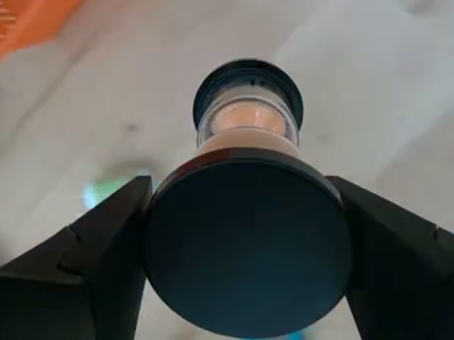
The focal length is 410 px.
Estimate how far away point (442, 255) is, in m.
0.064
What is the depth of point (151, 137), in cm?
24.7
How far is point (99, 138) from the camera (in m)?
0.254
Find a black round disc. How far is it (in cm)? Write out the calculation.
Pixel: (247, 245)
Endpoints: (144, 242), (349, 242)
Size in the image = 349 - 144 = 205 px
Actual size ≈ 4.0 cm
Depth = focal length · actual size / size in the image = 410 · 4.0 / 205 = 8.0 cm
